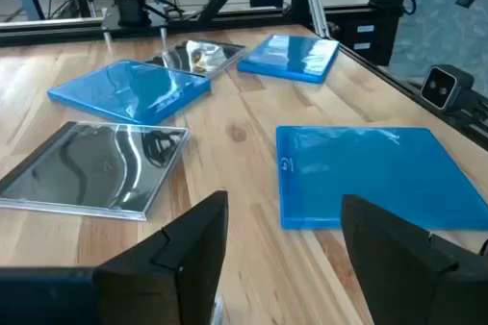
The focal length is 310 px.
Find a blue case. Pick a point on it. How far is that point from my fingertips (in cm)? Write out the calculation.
Where the fingertips would meet: at (292, 209), depth ≈ 11.0 cm
Blue case: at (390, 165), depth ≈ 29.9 cm
Ahead = object depth - fingertip depth = 29.9 - 11.0 = 18.9 cm
Right of the fingertips ≈ 11.2 cm
Down from the fingertips ≈ -0.9 cm
Distance = √(ahead² + right² + down²) = √(18.9² + 11.2² + (-0.9)²) = 22.0 cm
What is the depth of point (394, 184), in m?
0.280
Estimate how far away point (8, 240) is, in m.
0.228
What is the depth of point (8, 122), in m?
0.362
